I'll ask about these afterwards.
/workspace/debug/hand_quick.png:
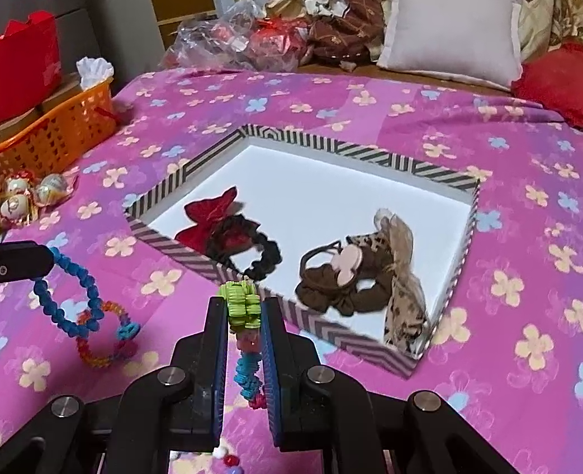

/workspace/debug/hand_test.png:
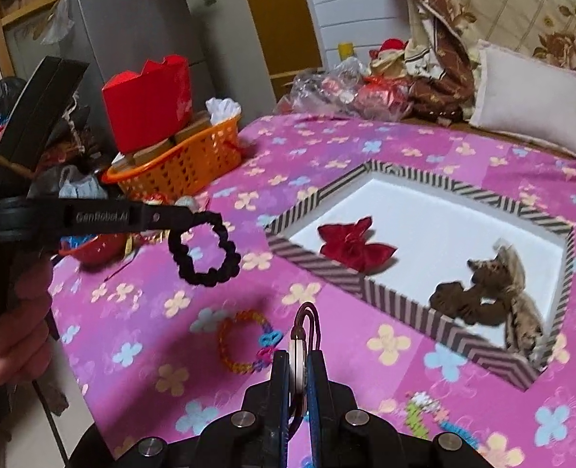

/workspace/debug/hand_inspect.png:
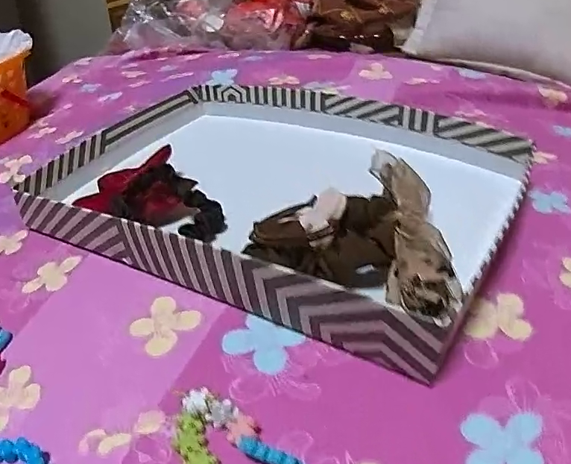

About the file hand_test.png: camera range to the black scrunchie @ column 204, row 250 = 42.4 centimeters
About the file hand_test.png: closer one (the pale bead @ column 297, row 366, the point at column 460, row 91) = The pale bead @ column 297, row 366
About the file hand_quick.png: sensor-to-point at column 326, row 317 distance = 23.2 centimeters
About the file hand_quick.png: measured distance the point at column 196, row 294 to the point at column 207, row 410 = 24.9 centimeters
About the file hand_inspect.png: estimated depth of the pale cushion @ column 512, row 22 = 77.0 centimeters
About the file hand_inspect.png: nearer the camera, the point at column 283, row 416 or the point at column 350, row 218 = The point at column 283, row 416
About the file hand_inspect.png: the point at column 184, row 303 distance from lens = 23.3 centimeters
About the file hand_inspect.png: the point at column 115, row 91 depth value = 66.4 centimeters
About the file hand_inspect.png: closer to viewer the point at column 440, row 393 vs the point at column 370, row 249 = The point at column 440, row 393
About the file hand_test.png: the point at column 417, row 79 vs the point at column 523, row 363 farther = The point at column 417, row 79
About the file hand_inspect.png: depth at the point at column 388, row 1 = 86.1 centimeters
